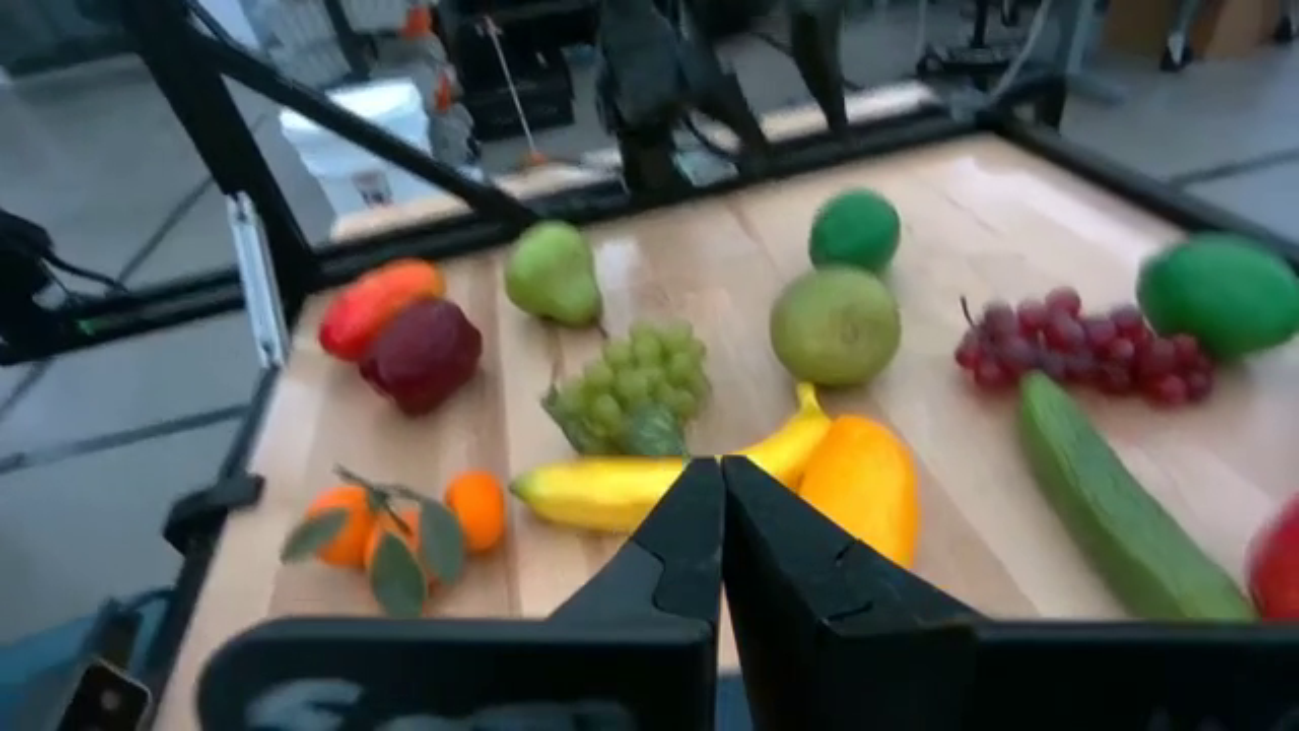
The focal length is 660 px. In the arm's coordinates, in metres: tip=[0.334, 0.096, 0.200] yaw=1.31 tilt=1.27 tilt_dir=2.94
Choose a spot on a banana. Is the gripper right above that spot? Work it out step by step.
Banana: at (597, 494)
Going straight down, the gripper lands: below the picture
Error right in the picture ≈ -0.073 m
Error up in the picture ≈ 0.161 m
Picture right, in the arm's axes = (cos(yaw), sin(yaw)) = (cos(1.31), sin(1.31)) = (0.258, 0.966)
Picture up, in the arm's axes = (-sin(yaw), cos(yaw)) = (-0.966, 0.258)
Move = error right * picture right + error up * picture up = -0.073 * (0.258, 0.966) + 0.161 * (-0.966, 0.258) = (-0.174, -0.029) m
New position = tip + move = (0.334, 0.096) + (-0.174, -0.029) = (0.160, 0.067) m
Distance to move = sqrt((-0.174)^2 + (-0.029)^2) = 0.176 m
Lined up (within 0.02 m)? 0.176 >= 0.02, so no
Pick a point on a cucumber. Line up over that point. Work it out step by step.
Cucumber: at (1170, 585)
Going straight down, the gripper lands: below the picture
Error right in the picture ≈ 0.170 m
Error up in the picture ≈ 0.078 m
Picture right, in the arm's axes = (cos(yaw), sin(yaw)) = (cos(1.31), sin(1.31)) = (0.258, 0.966)
Picture up, in the arm's axes = (-sin(yaw), cos(yaw)) = (-0.966, 0.258)
Move = error right * picture right + error up * picture up = 0.170 * (0.258, 0.966) + 0.078 * (-0.966, 0.258) = (-0.031, 0.184) m
New position = tip + move = (0.334, 0.096) + (-0.031, 0.184) = (0.303, 0.280) m
Distance to move = sqrt((-0.031)^2 + 0.184^2) = 0.187 m
Lined up before moving (within 0.02 m)? 0.187 >= 0.02, so no
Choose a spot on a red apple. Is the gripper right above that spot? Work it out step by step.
Red apple: at (1269, 577)
Going straight down, the gripper lands: below the picture
Error right in the picture ≈ 0.201 m
Error up in the picture ≈ 0.075 m
Picture right, in the arm's axes = (cos(yaw), sin(yaw)) = (cos(1.31), sin(1.31)) = (0.258, 0.966)
Picture up, in the arm's axes = (-sin(yaw), cos(yaw)) = (-0.966, 0.258)
Move = error right * picture right + error up * picture up = 0.201 * (0.258, 0.966) + 0.075 * (-0.966, 0.258) = (-0.021, 0.214) m
New position = tip + move = (0.334, 0.096) + (-0.021, 0.214) = (0.313, 0.310) m
Distance to move = sqrt((-0.021)^2 + 0.214^2) = 0.215 m
Lined up (within 0.02 m)? 0.215 >= 0.02, so no
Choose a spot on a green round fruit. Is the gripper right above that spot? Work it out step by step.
Green round fruit: at (837, 323)
Going straight down, the gripper lands: below the picture
Error right in the picture ≈ 0.073 m
Error up in the picture ≈ 0.250 m
Picture right, in the arm's axes = (cos(yaw), sin(yaw)) = (cos(1.31), sin(1.31)) = (0.258, 0.966)
Picture up, in the arm's axes = (-sin(yaw), cos(yaw)) = (-0.966, 0.258)
Move = error right * picture right + error up * picture up = 0.073 * (0.258, 0.966) + 0.250 * (-0.966, 0.258) = (-0.223, 0.135) m
New position = tip + move = (0.334, 0.096) + (-0.223, 0.135) = (0.111, 0.231) m
Distance to move = sqrt((-0.223)^2 + 0.135^2) = 0.261 m
Lined up (within 0.02 m)? 0.261 >= 0.02, so no
